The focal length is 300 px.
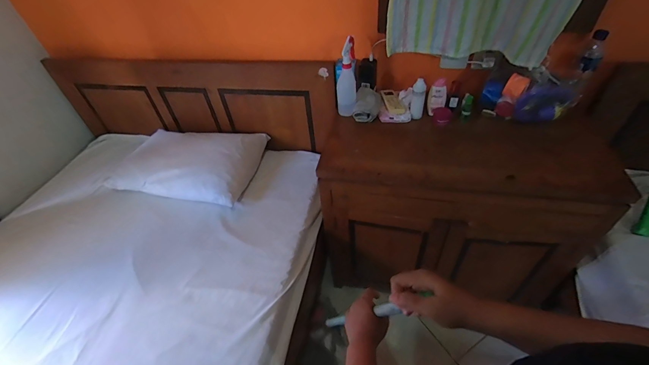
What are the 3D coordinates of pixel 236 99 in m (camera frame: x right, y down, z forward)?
(-0.350, -0.331, 1.207)

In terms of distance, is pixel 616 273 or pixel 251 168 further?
pixel 251 168

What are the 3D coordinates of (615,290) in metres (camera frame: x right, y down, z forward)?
(0.805, 0.300, 0.841)

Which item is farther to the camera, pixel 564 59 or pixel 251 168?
pixel 251 168

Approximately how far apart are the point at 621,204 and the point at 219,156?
3.941ft

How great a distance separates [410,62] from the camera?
1.013 m

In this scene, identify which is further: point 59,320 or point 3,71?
point 3,71

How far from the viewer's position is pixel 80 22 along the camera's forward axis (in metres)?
1.290

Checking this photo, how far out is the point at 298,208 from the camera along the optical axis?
3.552ft

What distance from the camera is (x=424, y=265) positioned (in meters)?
0.996

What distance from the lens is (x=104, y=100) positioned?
136.6 centimetres

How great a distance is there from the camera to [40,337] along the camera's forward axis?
82.6 cm

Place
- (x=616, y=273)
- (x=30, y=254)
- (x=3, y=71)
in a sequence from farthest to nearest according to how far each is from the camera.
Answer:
1. (x=3, y=71)
2. (x=30, y=254)
3. (x=616, y=273)

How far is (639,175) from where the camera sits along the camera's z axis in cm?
102.7

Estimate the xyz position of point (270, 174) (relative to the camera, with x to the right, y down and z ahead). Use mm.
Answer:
(-215, -31, 1219)

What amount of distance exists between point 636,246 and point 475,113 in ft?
1.942

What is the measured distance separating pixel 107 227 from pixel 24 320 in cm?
34.8

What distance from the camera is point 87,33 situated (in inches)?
51.86

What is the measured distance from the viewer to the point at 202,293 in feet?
2.924

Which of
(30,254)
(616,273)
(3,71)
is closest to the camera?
(616,273)

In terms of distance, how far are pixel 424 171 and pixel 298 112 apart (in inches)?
22.54

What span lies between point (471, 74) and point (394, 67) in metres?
0.254

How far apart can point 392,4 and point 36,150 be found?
1.567m
